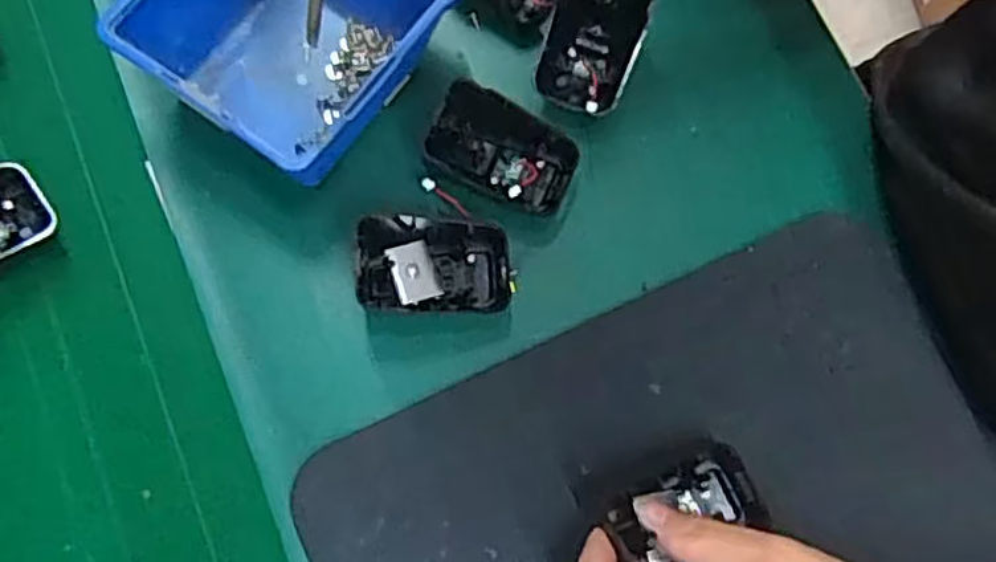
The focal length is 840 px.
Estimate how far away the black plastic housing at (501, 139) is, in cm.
40.4
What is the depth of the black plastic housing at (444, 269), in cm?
38.3
